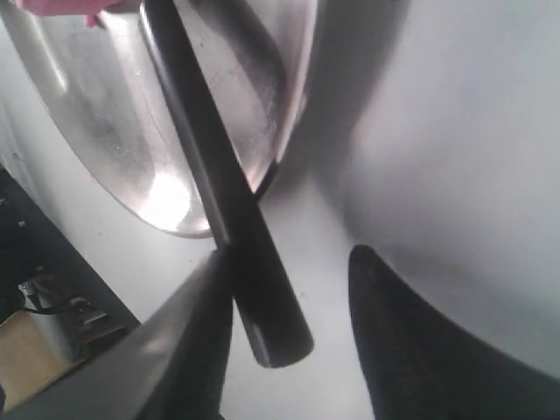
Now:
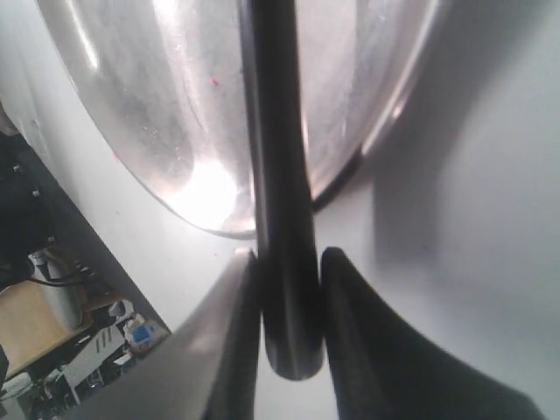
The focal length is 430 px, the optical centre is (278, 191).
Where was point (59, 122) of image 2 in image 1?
[40, 153]
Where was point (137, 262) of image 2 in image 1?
[122, 280]
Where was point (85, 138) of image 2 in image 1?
[65, 165]
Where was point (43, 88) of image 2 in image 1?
[23, 122]
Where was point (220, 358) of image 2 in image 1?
on the gripper
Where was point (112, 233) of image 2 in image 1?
[97, 255]
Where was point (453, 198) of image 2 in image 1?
[371, 177]
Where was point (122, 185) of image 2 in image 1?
[103, 206]
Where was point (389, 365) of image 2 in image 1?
on the gripper
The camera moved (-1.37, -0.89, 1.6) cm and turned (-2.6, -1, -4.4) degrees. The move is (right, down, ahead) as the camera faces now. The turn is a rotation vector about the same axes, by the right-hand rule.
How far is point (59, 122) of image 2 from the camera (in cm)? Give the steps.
Match in image 1: (40, 153)
Lens distortion: small
Corrected for the turn = (40, 153) rotated by (2.6, 1, 4.4) degrees = (53, 116)
Parallax in x = 53 - 59 = -6 px, too small to triangulate
Depth ≈ 36.8 cm
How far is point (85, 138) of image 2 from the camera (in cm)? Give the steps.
Match in image 1: (65, 165)
Lens distortion: small
Corrected for the turn = (65, 165) rotated by (2.6, 1, 4.4) degrees = (77, 130)
Parallax in x = 77 - 85 = -8 px, too small to triangulate
Depth ≈ 32.5 cm
